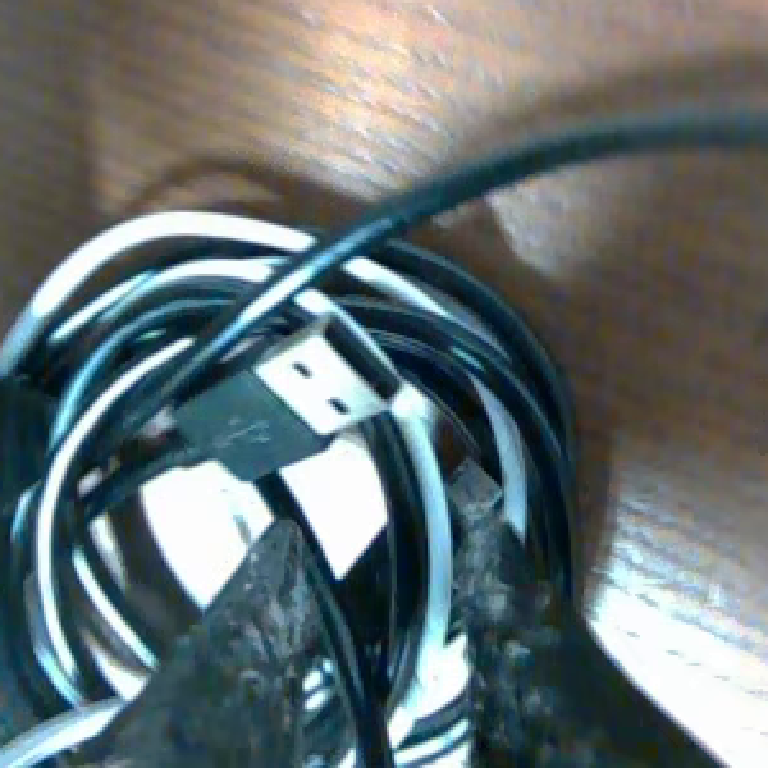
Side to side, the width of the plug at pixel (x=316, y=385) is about 1.5 cm.
